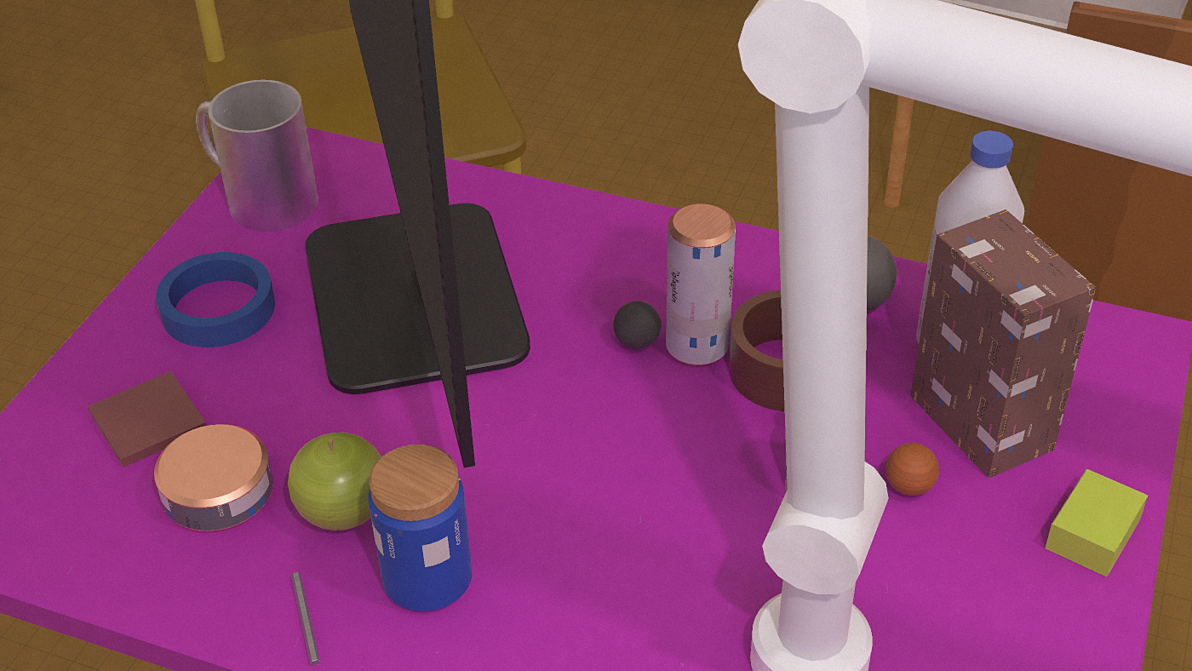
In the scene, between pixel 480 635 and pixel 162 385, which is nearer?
pixel 480 635

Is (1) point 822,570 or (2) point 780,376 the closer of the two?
(1) point 822,570

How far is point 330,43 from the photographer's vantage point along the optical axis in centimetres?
259.2

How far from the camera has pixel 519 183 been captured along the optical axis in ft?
4.950

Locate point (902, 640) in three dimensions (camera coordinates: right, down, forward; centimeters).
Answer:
(21.4, 21.3, 111.4)

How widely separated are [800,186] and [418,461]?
39.6 centimetres

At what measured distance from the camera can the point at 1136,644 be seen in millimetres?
1109

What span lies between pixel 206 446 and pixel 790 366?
51.8 cm

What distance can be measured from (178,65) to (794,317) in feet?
9.079

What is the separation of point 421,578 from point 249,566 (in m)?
0.148

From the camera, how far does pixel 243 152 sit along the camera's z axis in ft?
4.600

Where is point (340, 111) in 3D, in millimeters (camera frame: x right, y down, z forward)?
(-391, -343, 2449)

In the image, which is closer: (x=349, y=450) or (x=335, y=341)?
(x=349, y=450)

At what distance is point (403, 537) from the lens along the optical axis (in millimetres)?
1079

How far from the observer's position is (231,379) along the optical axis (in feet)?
4.327

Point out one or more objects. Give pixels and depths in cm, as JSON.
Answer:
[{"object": "can", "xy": [214, 477], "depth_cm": 119.1}]

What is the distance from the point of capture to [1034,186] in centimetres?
264.7

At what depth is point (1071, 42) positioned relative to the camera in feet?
2.386
